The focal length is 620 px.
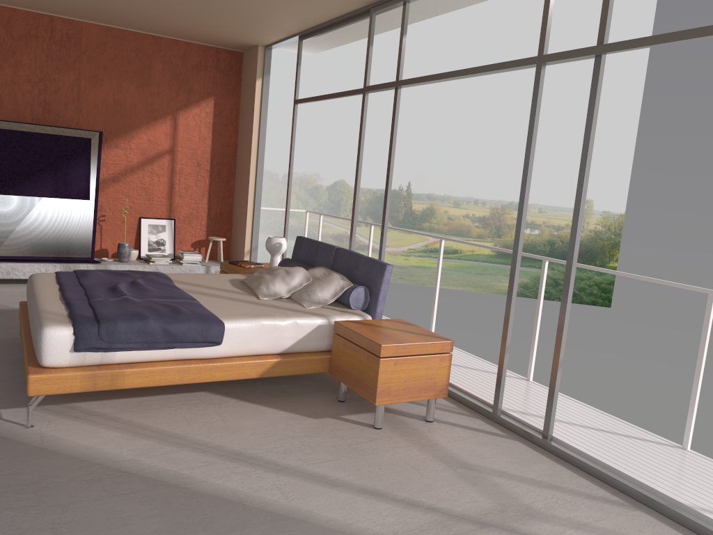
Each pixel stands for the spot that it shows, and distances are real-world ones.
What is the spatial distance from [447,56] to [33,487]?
2338cm

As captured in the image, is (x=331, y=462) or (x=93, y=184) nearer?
(x=331, y=462)

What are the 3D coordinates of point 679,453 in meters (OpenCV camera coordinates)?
(1.97, 1.14, 3.77)

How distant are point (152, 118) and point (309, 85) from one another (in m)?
17.7

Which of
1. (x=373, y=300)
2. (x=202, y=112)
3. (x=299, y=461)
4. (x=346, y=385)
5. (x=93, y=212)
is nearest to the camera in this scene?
(x=299, y=461)

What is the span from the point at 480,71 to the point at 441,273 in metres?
20.6

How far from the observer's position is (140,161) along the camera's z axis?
8.01 meters

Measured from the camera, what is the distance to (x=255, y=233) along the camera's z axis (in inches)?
327

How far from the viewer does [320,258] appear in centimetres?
556

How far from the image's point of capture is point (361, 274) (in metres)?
4.92

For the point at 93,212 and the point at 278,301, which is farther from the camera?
the point at 93,212

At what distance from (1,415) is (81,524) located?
1361 mm

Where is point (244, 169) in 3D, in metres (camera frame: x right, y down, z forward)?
(-1.52, -1.32, 8.36)

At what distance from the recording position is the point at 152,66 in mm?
7894

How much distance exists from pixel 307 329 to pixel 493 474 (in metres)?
1.58

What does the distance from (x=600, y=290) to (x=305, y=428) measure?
22.2m

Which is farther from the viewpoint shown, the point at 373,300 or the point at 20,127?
the point at 20,127

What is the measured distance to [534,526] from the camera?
2919mm

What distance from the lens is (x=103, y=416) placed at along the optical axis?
372 cm

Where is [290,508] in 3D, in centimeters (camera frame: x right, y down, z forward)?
(-31, 112, 288)

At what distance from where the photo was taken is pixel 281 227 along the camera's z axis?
2574 cm

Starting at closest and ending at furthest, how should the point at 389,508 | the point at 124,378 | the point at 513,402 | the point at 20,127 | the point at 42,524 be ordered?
the point at 42,524, the point at 389,508, the point at 124,378, the point at 513,402, the point at 20,127

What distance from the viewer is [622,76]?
897 inches
